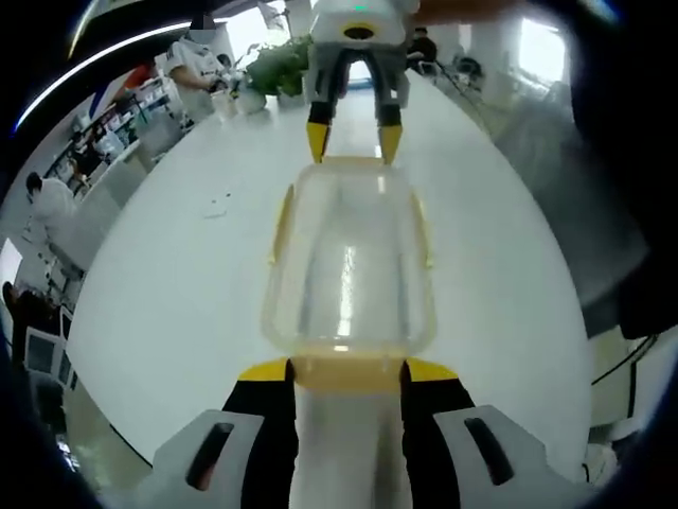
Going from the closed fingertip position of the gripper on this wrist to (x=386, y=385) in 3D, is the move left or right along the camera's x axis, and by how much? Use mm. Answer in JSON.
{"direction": "right", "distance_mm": 25}

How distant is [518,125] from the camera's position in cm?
33.3

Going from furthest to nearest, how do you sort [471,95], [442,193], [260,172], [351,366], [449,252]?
[471,95]
[260,172]
[442,193]
[449,252]
[351,366]

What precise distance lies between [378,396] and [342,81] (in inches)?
12.65

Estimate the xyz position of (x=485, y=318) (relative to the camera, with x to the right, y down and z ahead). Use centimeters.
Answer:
(15.8, 7.3, 21.0)

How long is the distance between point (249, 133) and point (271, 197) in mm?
393

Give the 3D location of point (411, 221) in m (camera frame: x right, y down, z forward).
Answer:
(0.074, -0.036, 0.240)

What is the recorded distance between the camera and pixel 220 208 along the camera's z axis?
1.228 feet

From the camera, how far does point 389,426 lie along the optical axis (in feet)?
0.535

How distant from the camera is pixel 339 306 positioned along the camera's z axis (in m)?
0.196

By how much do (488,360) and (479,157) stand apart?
0.398 metres

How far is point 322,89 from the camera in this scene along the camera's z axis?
7.14 inches

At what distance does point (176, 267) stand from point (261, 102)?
719 mm

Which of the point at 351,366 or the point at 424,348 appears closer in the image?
the point at 351,366

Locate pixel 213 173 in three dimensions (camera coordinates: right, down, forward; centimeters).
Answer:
(-33.0, -20.1, 46.7)

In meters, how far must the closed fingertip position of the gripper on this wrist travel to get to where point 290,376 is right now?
0.042

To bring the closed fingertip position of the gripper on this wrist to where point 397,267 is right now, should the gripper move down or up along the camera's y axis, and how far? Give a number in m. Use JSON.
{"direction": "up", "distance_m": 0.037}

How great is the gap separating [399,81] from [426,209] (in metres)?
0.188

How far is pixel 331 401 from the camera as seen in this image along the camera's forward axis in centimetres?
18.4

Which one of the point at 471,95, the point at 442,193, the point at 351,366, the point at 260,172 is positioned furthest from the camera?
the point at 471,95

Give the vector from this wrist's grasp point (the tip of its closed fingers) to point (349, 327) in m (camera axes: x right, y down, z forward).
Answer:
(0.006, 0.012, 0.062)

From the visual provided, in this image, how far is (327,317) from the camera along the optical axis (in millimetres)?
192

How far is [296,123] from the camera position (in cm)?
56.1

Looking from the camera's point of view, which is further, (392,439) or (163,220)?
(163,220)

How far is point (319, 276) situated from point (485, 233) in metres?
0.238

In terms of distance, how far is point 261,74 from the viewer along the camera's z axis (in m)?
0.537

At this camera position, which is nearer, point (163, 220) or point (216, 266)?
point (216, 266)
